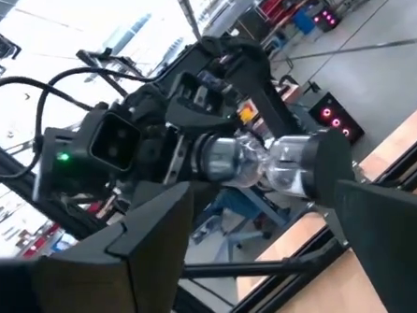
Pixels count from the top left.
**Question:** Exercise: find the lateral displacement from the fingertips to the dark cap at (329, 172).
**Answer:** 3.8 centimeters right.

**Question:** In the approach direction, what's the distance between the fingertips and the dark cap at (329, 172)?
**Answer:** Approximately 5.3 centimeters.

